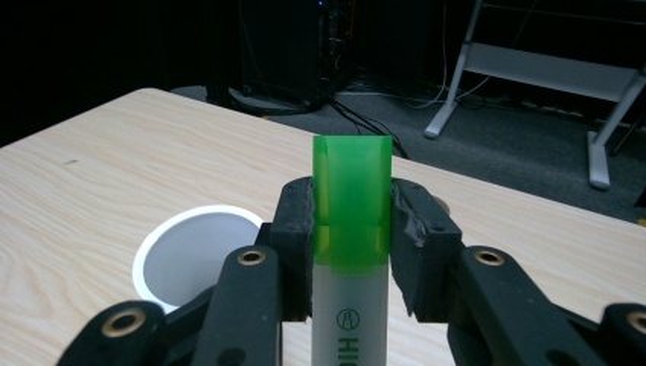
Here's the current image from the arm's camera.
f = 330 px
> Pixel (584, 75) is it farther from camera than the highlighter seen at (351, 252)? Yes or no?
Yes.
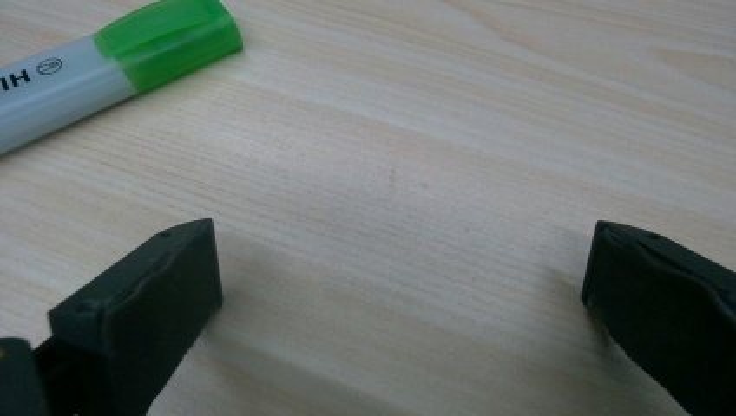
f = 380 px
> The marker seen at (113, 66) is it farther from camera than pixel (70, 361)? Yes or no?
Yes.
